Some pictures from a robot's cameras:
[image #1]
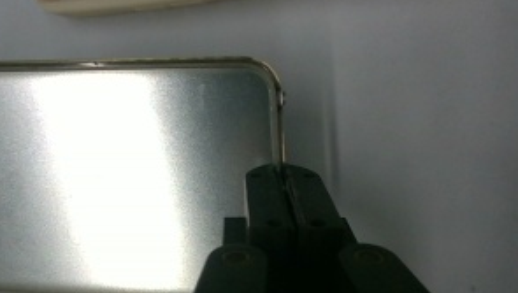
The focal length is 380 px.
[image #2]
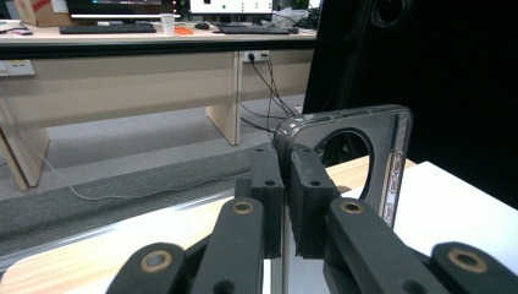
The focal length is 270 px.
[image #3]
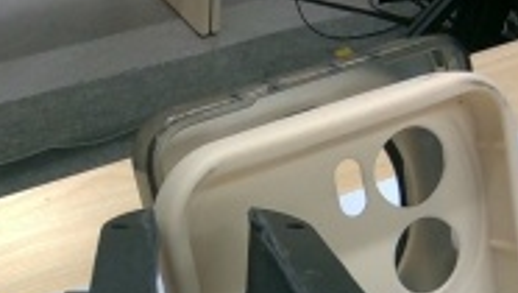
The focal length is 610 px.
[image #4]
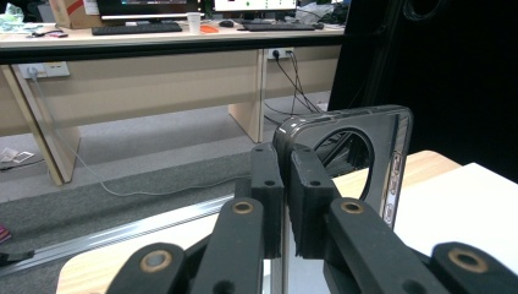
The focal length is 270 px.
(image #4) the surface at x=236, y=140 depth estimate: 1974 mm
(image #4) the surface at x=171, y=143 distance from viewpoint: 1906 mm
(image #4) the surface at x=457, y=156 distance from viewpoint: 1167 mm
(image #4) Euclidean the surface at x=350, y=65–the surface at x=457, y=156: 661 mm
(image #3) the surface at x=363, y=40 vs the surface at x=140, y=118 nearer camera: the surface at x=140, y=118
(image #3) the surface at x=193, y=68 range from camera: 1683 mm
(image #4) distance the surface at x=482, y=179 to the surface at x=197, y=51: 944 mm
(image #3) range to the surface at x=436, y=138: 127 mm
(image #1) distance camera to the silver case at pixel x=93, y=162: 106 mm
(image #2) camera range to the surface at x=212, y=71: 1595 mm
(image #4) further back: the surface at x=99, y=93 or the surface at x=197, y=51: the surface at x=99, y=93
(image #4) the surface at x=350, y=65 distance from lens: 1413 mm
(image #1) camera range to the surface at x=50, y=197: 111 mm
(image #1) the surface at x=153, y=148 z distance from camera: 103 mm
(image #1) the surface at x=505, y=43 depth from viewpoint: 107 mm
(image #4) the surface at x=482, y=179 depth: 535 mm
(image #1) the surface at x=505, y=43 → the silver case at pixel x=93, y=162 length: 118 mm
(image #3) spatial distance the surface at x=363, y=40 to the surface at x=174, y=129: 1751 mm
